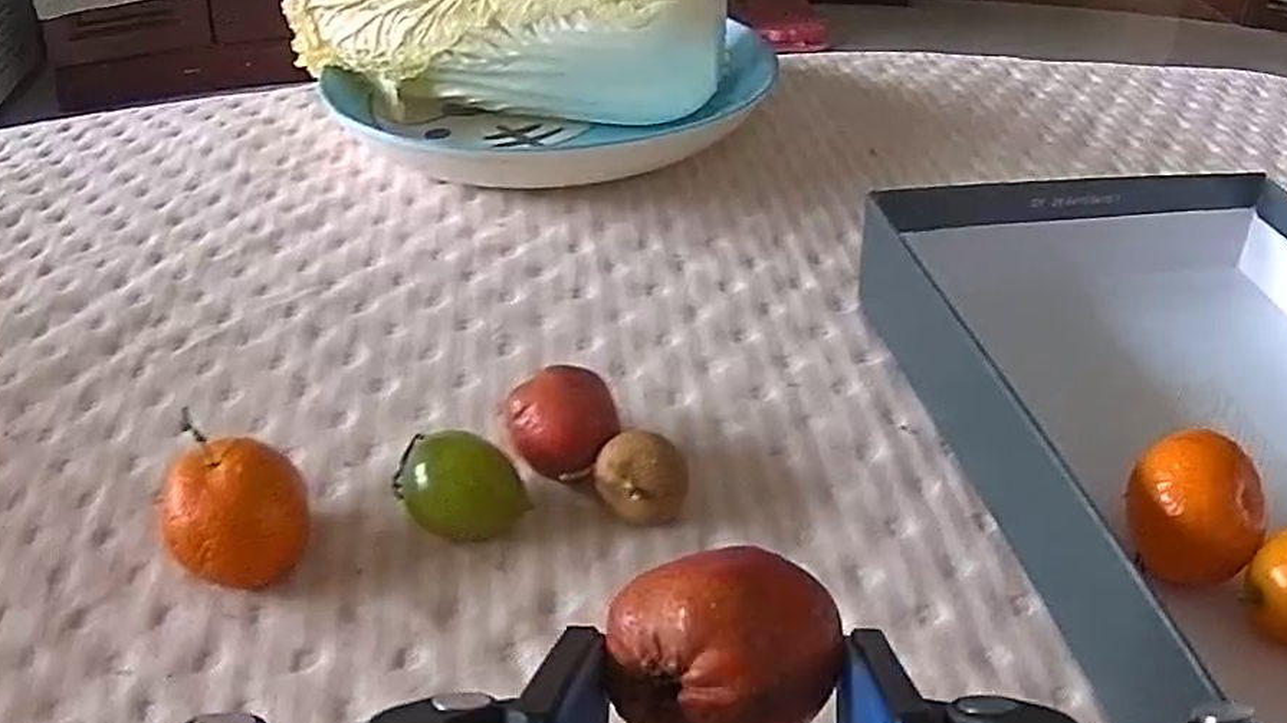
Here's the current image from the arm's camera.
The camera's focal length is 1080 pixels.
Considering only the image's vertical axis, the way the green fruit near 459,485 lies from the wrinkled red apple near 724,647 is up.
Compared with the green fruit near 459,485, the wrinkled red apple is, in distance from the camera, closer.
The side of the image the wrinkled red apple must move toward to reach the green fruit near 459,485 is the left.
